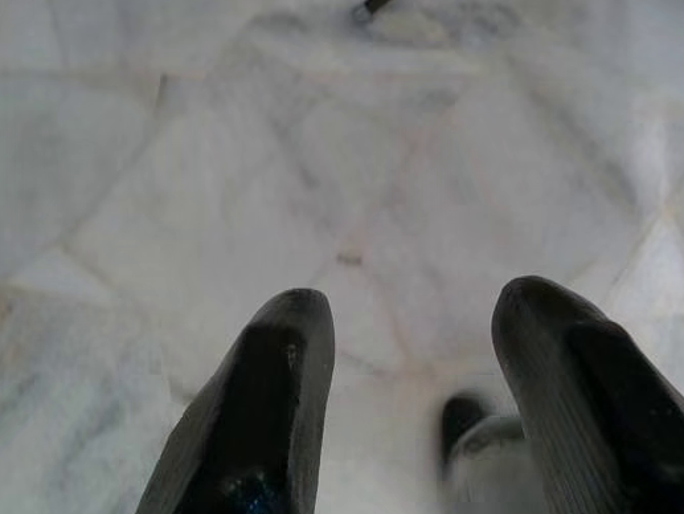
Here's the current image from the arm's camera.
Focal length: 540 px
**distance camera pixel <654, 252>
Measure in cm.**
64.6 cm.

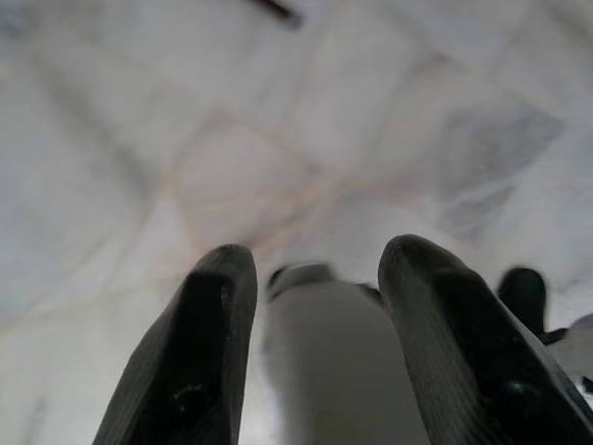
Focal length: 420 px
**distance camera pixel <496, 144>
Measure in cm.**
65.2 cm.

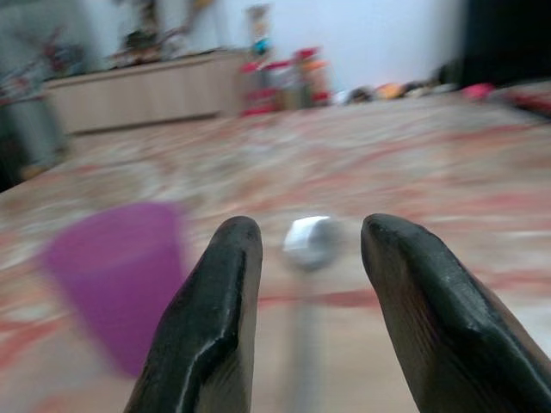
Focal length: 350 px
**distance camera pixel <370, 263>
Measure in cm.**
9.8 cm.

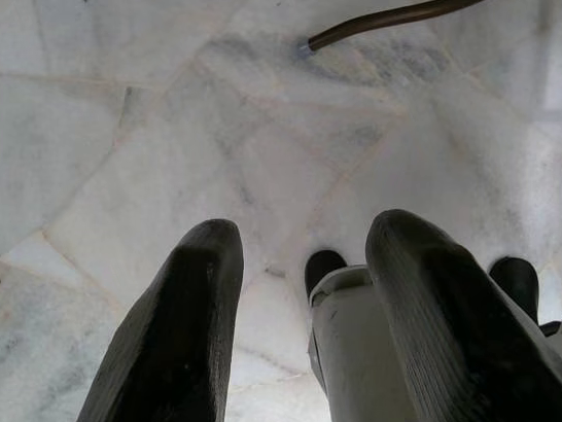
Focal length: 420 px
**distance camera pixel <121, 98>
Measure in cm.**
68.1 cm.

